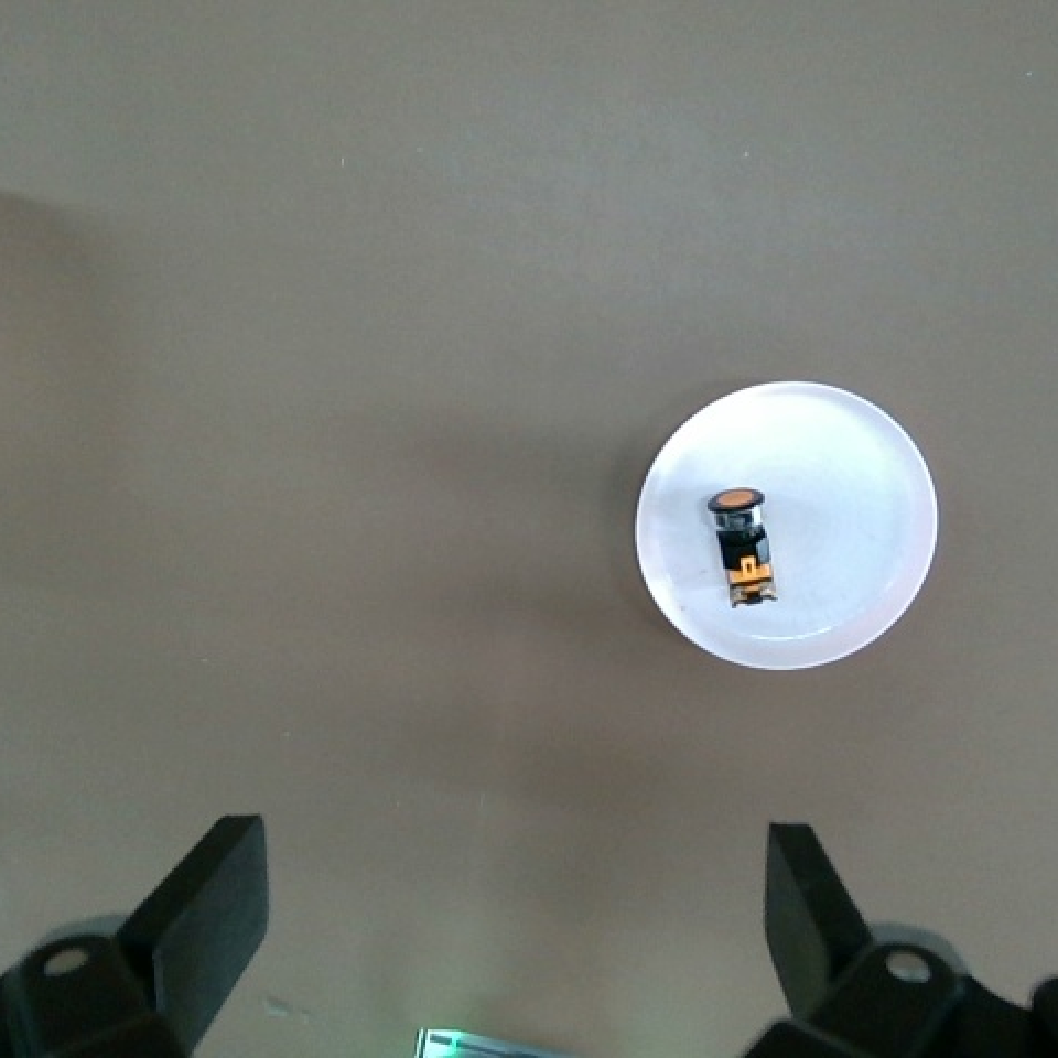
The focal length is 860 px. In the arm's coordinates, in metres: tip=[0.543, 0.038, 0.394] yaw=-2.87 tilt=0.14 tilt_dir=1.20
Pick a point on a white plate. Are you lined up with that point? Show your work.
White plate: pixel (843, 474)
Spot straight below the gripper: (609, 484)
Gap right in the image: about 0.147 m
Gap up in the image: about 0.009 m
Image right, in the arm's axes = (cos(yaw), sin(yaw)) = (cos(-2.87), sin(-2.87)) = (-0.963, -0.268)
Image up, in the arm's axes = (-sin(yaw), cos(yaw)) = (0.268, -0.963)
Move = gap right * image right + gap up * image up = 0.147 * (-0.963, -0.268) + 0.009 * (0.268, -0.963) = (-0.139, -0.048) m
New position = tip + move = (0.543, 0.038) + (-0.139, -0.048) = (0.404, -0.010) m
Distance to move = sqrt((-0.139)^2 + (-0.048)^2) = 0.147 m
Lined up (within 0.02 m)? 0.147 >= 0.02, so no
